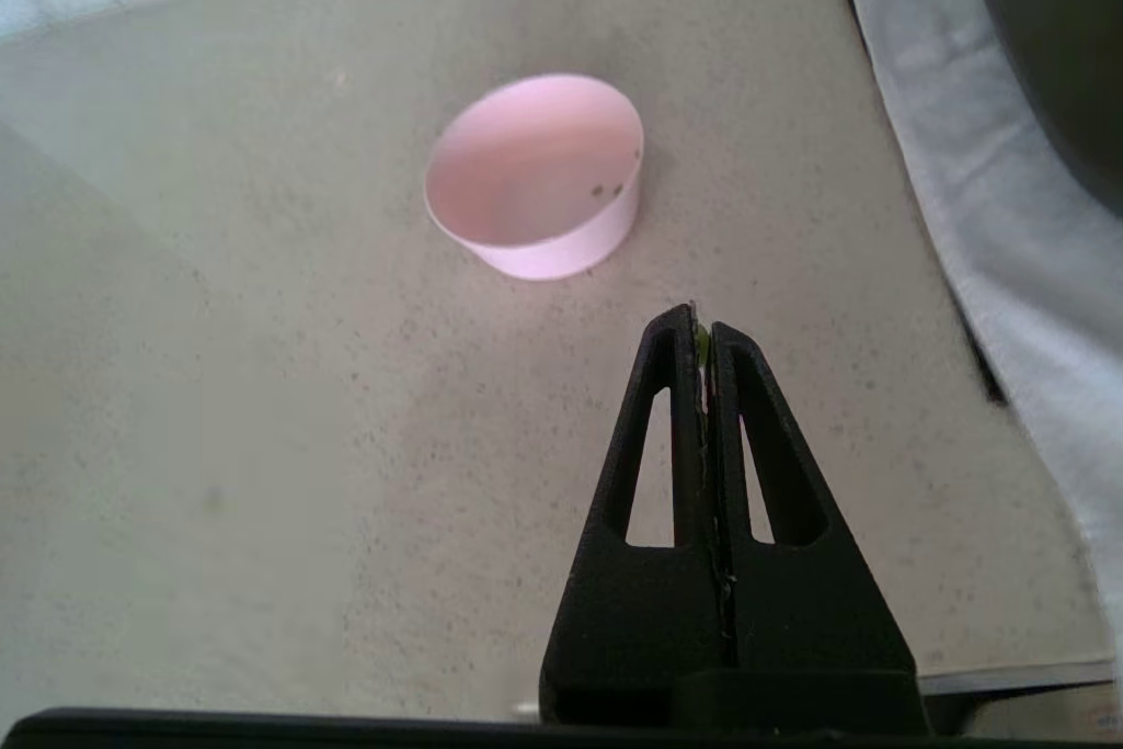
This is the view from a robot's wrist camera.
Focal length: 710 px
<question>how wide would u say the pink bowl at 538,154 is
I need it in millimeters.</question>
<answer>119 millimeters</answer>
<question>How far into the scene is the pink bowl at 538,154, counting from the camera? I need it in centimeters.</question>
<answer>42.7 centimeters</answer>
